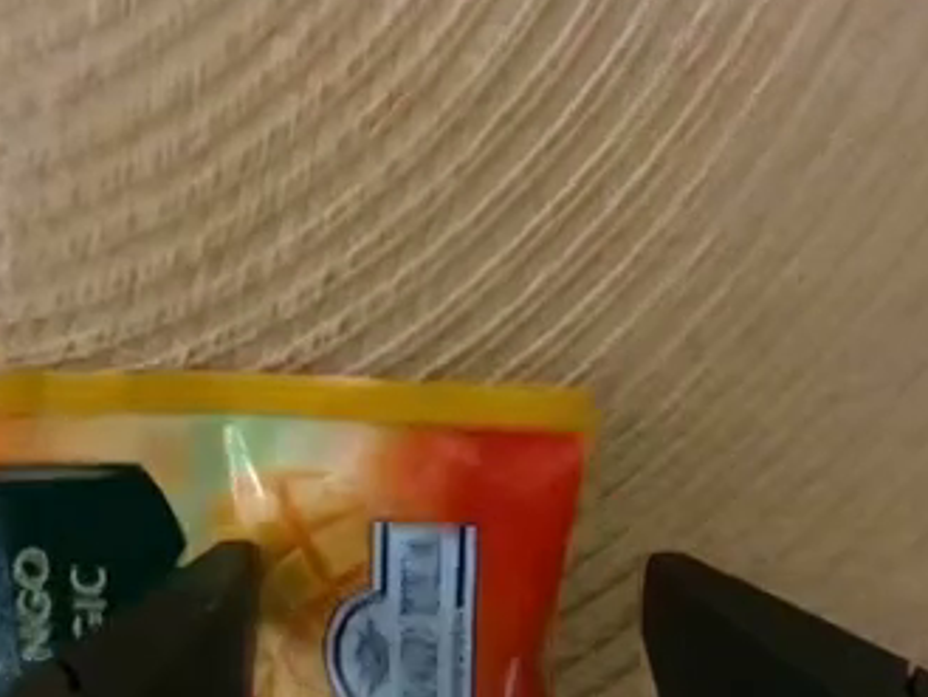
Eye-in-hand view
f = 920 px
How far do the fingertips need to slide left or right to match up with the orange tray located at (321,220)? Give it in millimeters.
Not found
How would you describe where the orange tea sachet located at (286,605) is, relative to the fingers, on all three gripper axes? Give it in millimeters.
21 left, 4 down and 3 forward
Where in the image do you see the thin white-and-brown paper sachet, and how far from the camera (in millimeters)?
No thin white-and-brown paper sachet visible
